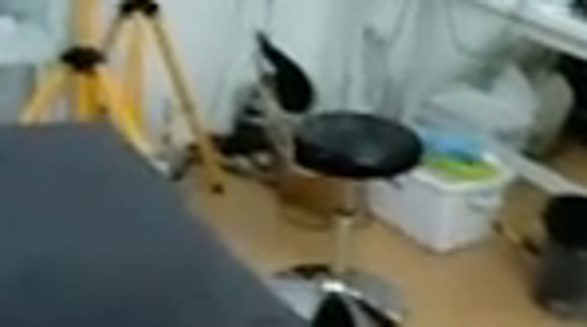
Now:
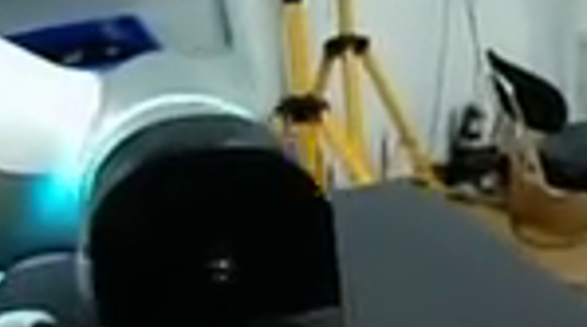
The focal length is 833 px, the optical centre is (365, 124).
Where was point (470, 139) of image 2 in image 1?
[252, 116]
